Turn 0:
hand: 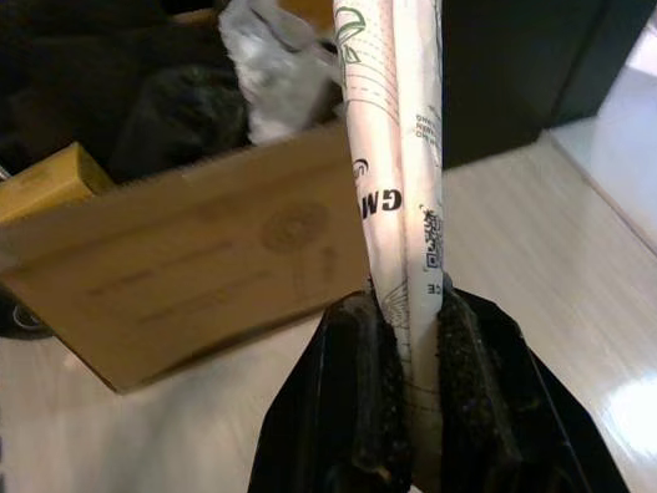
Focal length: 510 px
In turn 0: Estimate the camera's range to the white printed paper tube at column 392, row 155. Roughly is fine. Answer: around 86 millimetres
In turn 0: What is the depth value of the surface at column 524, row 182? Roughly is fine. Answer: around 975 millimetres
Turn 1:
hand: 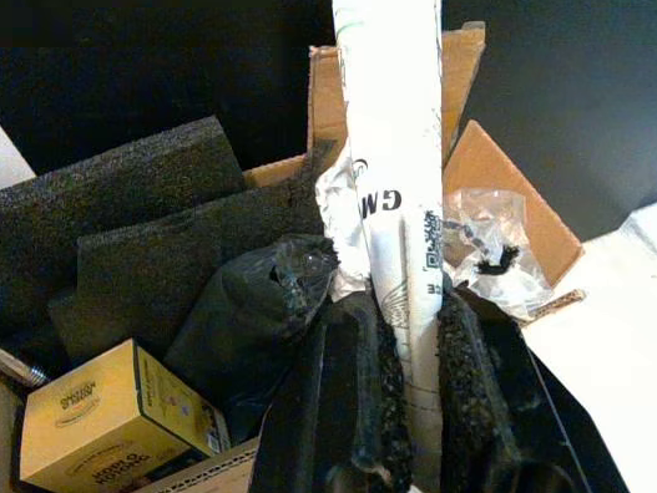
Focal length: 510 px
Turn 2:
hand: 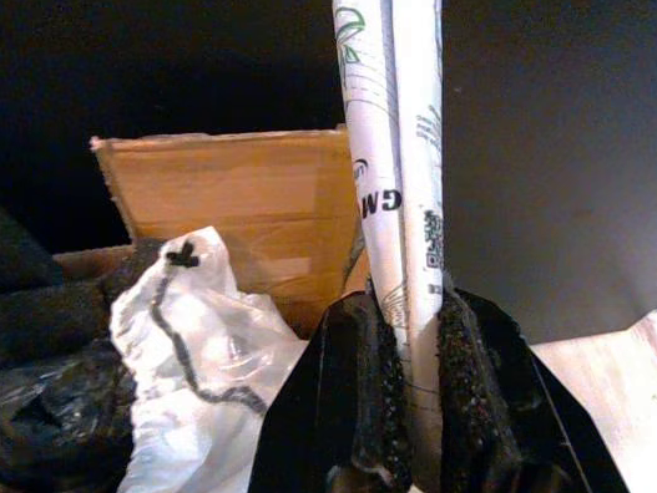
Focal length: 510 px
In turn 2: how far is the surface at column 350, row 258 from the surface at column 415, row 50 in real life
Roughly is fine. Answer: around 306 millimetres
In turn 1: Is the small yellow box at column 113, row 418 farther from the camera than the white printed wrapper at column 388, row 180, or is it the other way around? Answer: the small yellow box
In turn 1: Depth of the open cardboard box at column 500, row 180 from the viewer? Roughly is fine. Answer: around 448 millimetres
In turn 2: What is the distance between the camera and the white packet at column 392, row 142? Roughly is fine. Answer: around 85 millimetres
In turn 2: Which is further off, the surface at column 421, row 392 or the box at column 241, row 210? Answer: the box at column 241, row 210
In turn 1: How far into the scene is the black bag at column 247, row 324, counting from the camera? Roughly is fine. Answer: around 418 millimetres
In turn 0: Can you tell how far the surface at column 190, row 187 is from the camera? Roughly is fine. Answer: around 490 millimetres
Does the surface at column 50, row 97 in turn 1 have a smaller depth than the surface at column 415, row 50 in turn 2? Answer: no
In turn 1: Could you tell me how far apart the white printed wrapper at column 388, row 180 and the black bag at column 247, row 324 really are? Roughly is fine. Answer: around 349 millimetres
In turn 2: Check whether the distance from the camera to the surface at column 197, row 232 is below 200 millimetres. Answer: no
